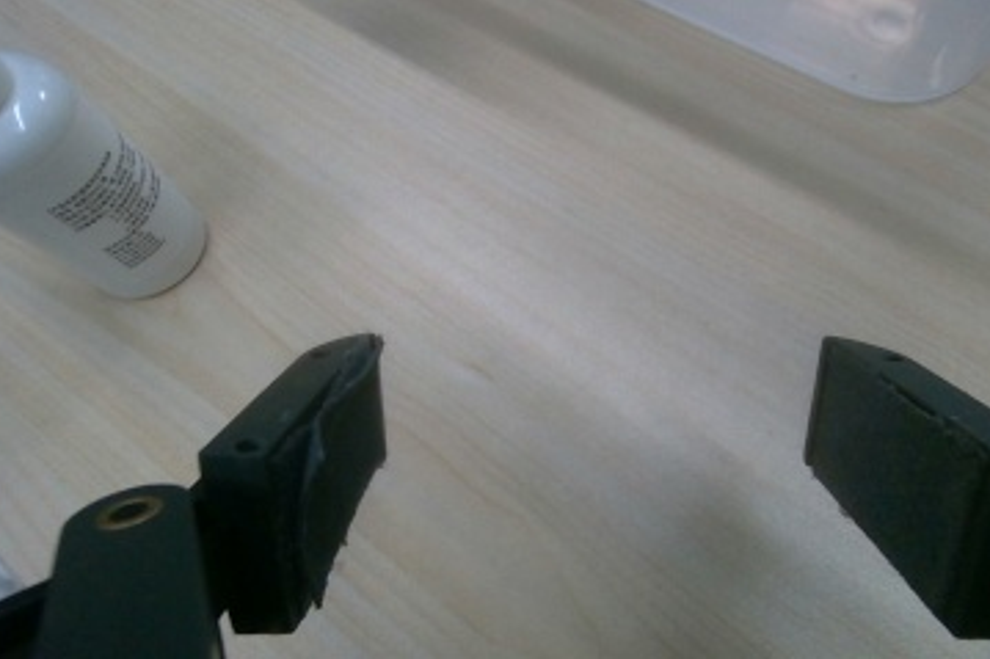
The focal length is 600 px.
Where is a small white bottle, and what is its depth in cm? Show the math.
Pixel: (56, 177)
Edge pixels: (20, 235), (96, 111)
Size in pixels = √((96 - 20)² + (235 - 111)²) = 145 px
Real size ≈ 2.9 cm
Depth = focal length · real size / size in pixels = 600 · 2.9 / 145 = 12.0 cm
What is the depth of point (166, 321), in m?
0.149
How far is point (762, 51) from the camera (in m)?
0.169
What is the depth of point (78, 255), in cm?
12.9
